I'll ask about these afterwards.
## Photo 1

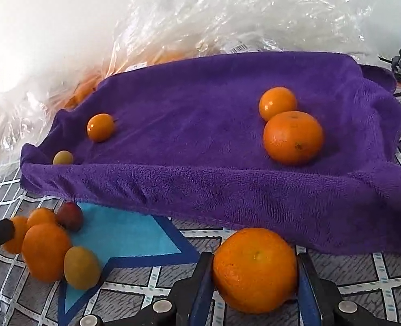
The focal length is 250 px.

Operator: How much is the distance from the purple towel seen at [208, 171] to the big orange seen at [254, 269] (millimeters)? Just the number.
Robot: 57
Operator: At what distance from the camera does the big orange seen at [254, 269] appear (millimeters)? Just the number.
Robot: 92
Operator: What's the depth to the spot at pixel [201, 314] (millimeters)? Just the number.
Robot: 78
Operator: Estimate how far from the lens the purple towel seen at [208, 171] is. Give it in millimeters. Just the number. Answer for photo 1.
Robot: 131
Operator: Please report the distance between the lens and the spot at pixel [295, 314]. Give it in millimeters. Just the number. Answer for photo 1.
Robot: 94
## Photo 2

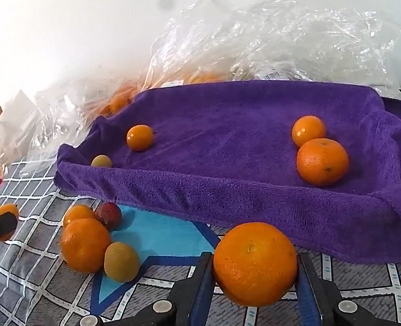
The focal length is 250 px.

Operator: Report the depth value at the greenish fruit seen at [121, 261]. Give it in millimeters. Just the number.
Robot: 152
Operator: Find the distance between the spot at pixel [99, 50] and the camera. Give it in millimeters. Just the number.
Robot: 534
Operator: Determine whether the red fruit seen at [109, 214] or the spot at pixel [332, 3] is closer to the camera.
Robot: red fruit seen at [109, 214]
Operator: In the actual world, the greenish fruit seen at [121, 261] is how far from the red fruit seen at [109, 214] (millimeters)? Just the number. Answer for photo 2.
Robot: 58
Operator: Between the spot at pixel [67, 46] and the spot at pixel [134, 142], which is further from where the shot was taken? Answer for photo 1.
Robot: spot at pixel [67, 46]
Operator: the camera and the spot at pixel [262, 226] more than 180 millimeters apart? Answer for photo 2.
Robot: No
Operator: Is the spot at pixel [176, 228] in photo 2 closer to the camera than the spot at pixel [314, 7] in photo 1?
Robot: Yes
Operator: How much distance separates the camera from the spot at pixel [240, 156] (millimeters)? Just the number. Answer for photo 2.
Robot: 234
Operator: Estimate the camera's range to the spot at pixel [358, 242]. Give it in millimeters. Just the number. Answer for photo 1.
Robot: 103
